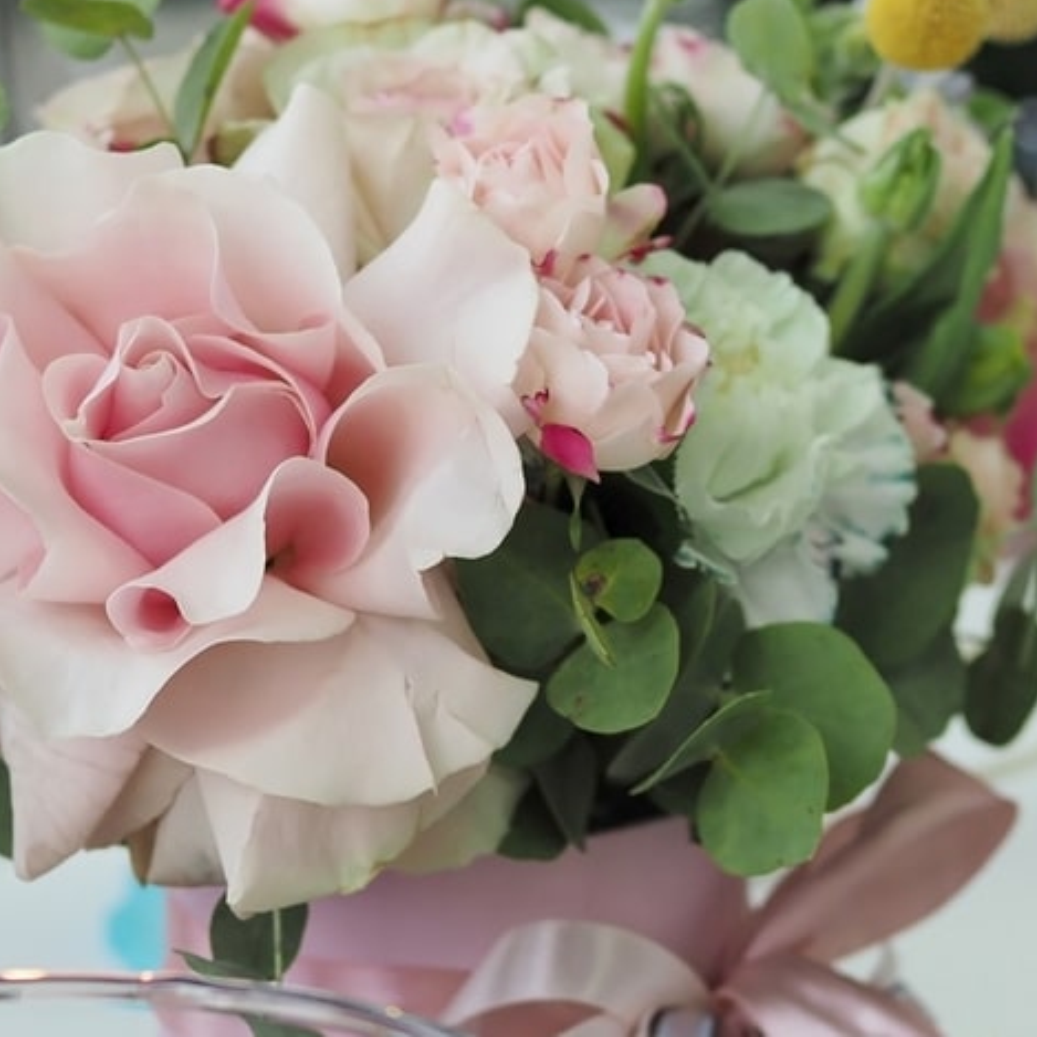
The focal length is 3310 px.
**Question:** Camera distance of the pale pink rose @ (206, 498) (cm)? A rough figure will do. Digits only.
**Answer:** 53

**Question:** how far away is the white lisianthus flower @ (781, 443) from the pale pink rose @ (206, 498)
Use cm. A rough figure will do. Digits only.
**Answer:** 10

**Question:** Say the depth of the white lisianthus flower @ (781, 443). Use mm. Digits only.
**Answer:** 560

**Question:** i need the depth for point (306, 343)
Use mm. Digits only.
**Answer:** 530

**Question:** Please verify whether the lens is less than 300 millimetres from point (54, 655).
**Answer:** No

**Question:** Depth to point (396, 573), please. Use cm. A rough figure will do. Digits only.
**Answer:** 52

